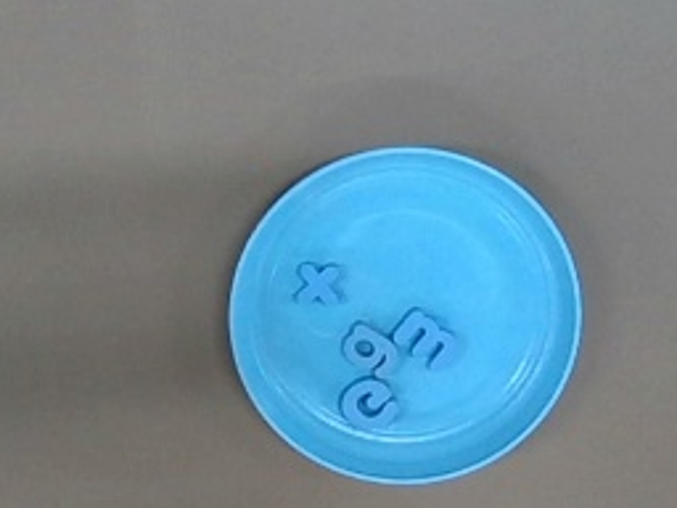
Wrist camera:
The blue plate has a width of 197 mm.
